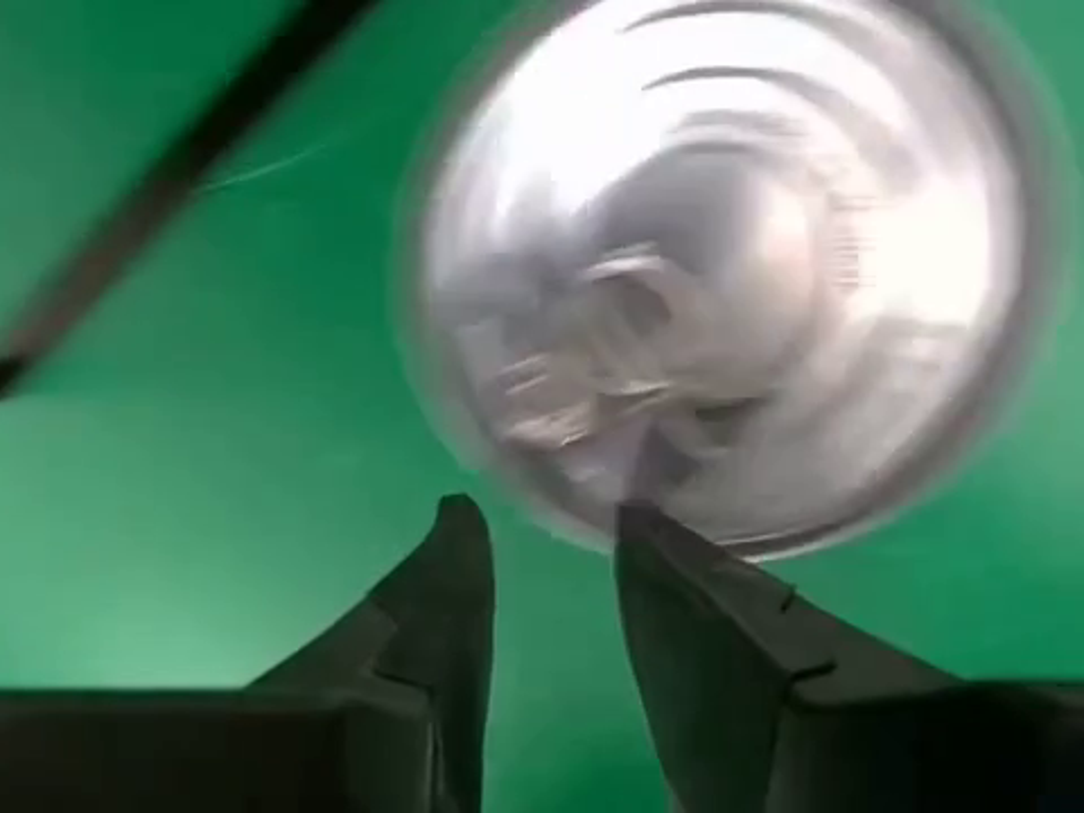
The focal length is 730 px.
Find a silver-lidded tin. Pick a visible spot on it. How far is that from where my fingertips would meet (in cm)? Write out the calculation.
Where the fingertips would meet: at (563, 536), depth ≈ 10.9 cm
Silver-lidded tin: at (726, 269), depth ≈ 12.1 cm
Forward = object depth - fingertip depth = 12.1 - 10.9 = 1.2 cm
Right of the fingertips ≈ 2.8 cm
Down from the fingertips ≈ -4.2 cm
Total distance = √(forward² + right² + down²) = √(1.2² + 2.8² + (-4.2)²) = 5.2 cm
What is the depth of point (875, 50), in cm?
11.3
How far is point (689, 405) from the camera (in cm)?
12.6
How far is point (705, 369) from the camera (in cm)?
12.4
